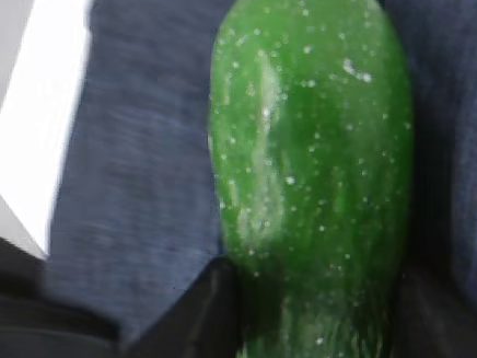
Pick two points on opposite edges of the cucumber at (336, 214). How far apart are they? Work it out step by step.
Physical size ≈ 3.7 cm
Endpoints: (221, 214), (408, 214)
Size in pixels = 408 - 221 = 187 px
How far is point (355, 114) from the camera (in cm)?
9.5
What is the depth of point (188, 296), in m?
0.098
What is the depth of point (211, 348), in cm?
9.1
